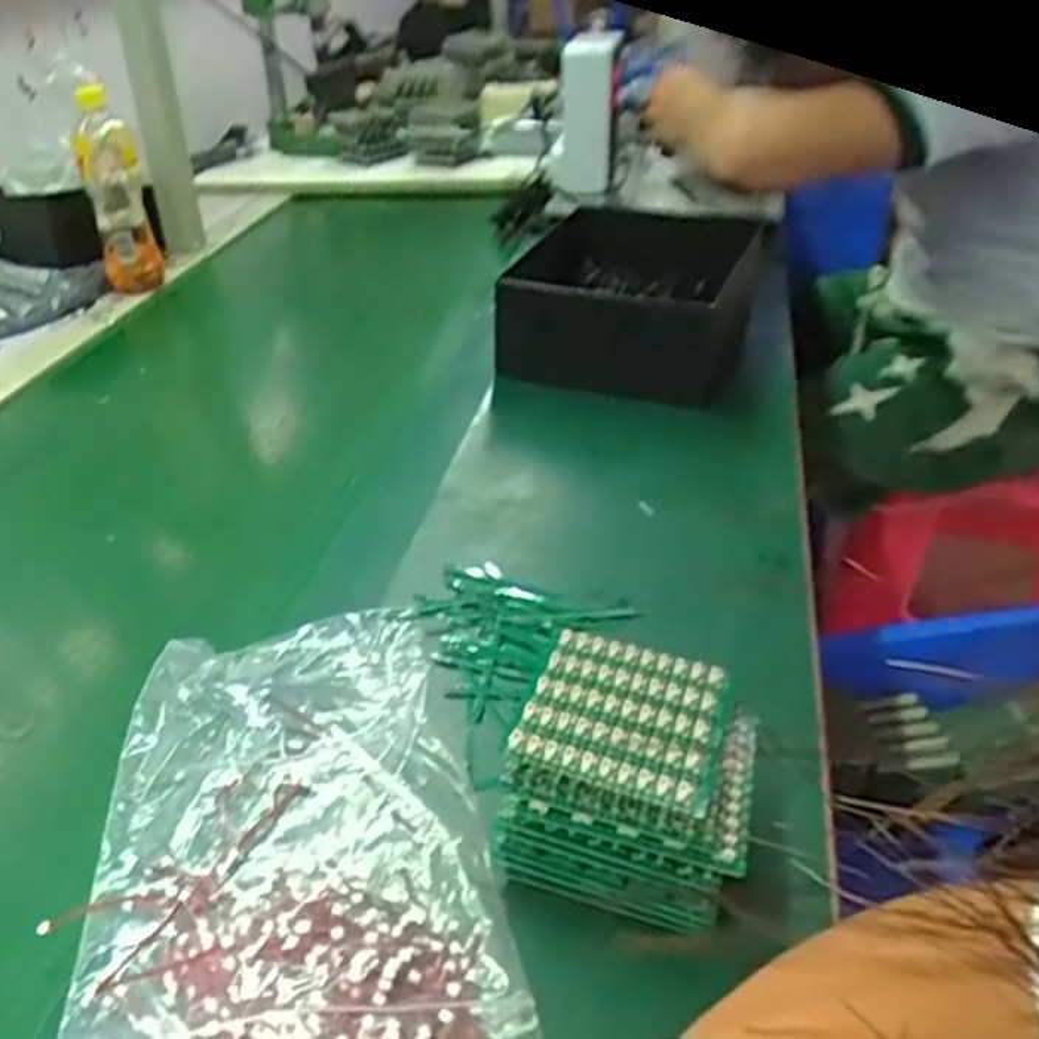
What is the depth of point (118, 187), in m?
1.01
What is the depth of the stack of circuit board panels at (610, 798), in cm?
39.9
